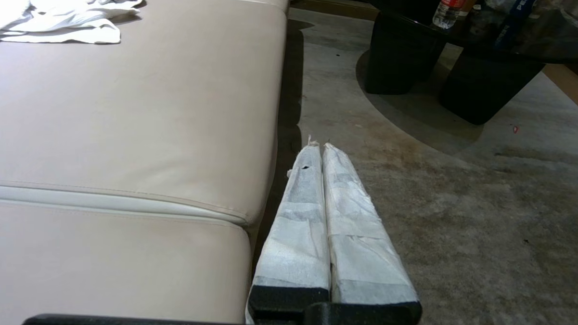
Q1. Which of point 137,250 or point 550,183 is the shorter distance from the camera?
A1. Point 137,250.

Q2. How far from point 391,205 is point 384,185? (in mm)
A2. 85 millimeters.

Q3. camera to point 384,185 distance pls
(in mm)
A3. 1056 millimeters.

